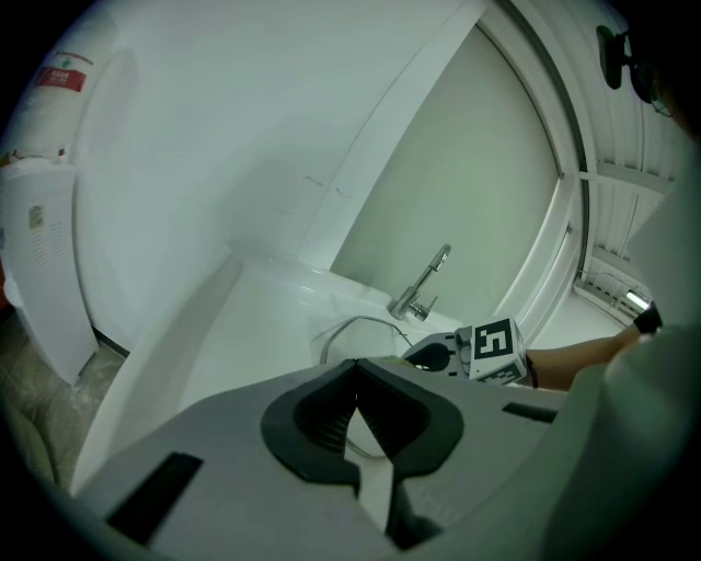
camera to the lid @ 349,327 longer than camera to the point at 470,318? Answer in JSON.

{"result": false}

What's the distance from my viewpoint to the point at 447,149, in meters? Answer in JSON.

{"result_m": 0.519}

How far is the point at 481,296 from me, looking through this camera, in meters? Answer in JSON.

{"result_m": 1.031}

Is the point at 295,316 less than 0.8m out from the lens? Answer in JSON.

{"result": true}

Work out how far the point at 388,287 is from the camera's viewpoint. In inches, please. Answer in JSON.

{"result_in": 28.2}

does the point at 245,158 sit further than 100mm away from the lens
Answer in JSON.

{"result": true}

